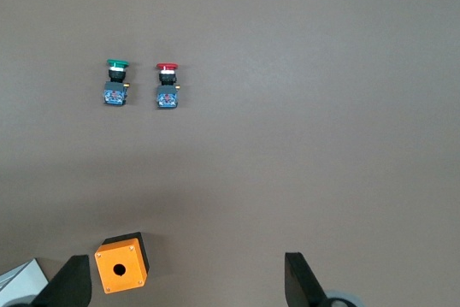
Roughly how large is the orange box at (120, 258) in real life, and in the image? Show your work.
Real size: about 9.3 cm
Opposite edges: (115, 237), (128, 288)
Size in the image = sqrt((128 - 115)^2 + (288 - 237)^2) = 53 px
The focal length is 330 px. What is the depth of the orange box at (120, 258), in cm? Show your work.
Depth = focal length * real size / size in the image = 330 * 9.3 / 53 = 57.9 cm
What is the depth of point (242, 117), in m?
0.619
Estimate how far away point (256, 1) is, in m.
0.597
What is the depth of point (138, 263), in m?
0.581
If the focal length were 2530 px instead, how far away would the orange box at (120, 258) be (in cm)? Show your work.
Depth = focal length * real size / size in the image = 2530 * 9.3 / 53 = 443.9 cm
